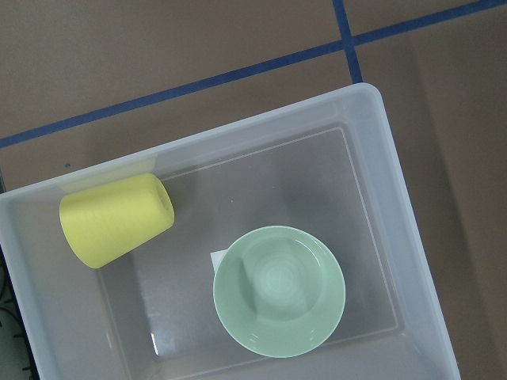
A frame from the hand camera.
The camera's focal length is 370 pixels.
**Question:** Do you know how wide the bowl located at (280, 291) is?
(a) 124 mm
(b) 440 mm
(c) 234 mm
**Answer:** a

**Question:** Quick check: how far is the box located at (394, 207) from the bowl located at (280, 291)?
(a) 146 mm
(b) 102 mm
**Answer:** a

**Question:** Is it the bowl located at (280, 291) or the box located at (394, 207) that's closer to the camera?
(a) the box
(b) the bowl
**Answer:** a

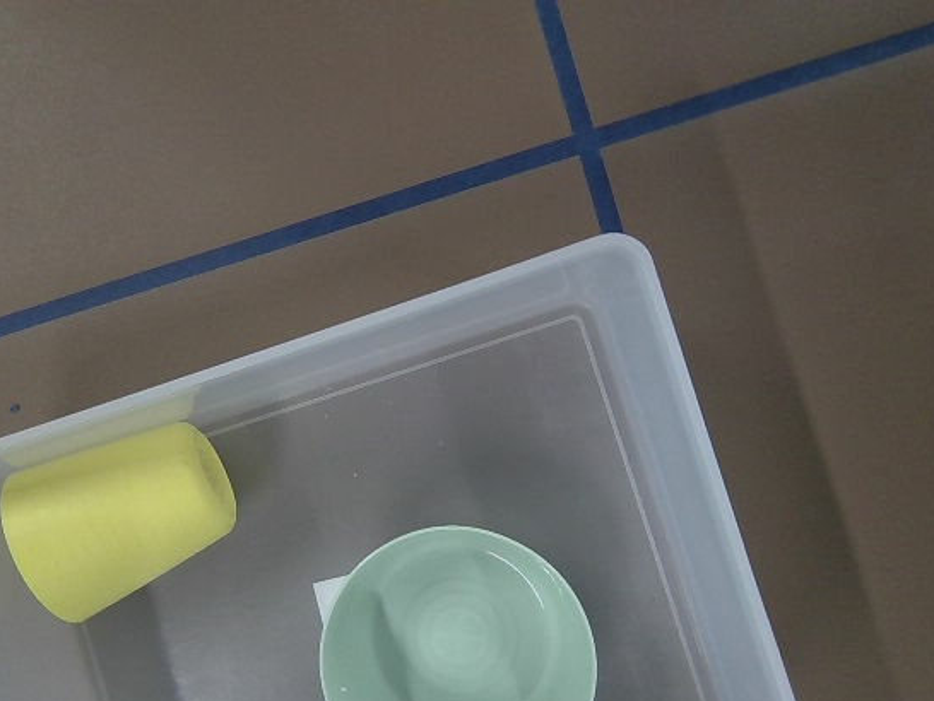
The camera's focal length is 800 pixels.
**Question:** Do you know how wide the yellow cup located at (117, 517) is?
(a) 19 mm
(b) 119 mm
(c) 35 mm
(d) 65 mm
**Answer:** d

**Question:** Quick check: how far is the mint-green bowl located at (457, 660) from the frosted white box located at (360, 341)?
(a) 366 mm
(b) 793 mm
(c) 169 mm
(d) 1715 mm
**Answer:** c

